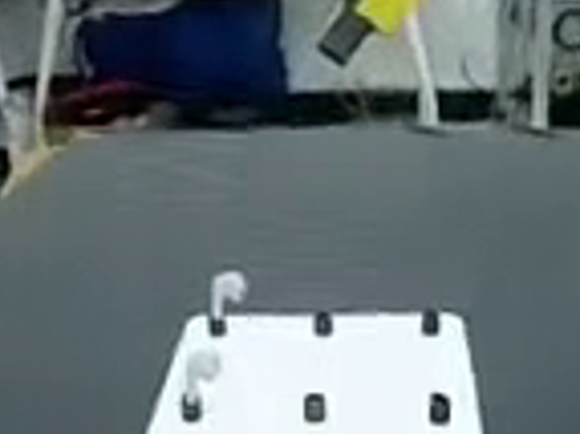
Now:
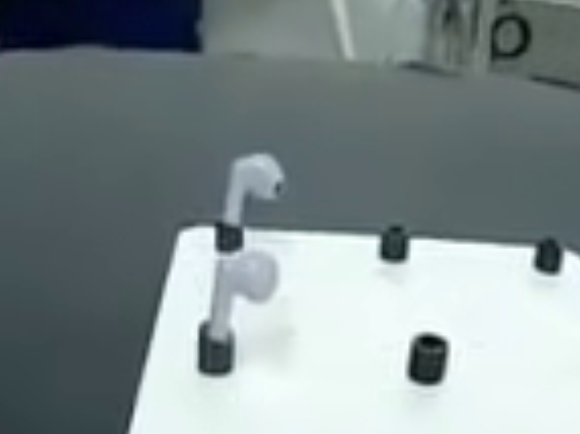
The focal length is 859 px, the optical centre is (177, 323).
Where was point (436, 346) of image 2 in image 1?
[318, 400]
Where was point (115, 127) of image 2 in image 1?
[161, 221]
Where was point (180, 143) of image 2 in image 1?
[206, 235]
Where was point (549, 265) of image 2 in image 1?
[431, 329]
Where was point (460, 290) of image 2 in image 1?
[364, 352]
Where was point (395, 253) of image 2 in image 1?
[323, 329]
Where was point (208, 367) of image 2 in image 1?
[187, 416]
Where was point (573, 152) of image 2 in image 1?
[516, 213]
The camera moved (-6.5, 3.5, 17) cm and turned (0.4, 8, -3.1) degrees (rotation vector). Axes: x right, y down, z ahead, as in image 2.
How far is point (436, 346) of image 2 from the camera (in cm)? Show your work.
Match in image 1: (318, 400)
Lens distortion: too large to triangulate
Depth by eye ≈ 23.6 cm
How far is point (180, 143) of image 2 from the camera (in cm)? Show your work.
Match in image 1: (206, 235)
Lens distortion: small
Corrected for the turn = (206, 235) rotated by (-0.4, -8, 3.1) degrees = (90, 239)
Parallax in y = 239 - 143 = 96 px
Pixels from centre = 239 - 323 = -84 px
Depth = (focal length * move down - pixels from centre * move ahead) / parallax = (859 * 3.5 - (-84) * 17) / 96 = (3006.5 - (-1428)) / 96 = 4434.5 / 96 = 46.2 cm
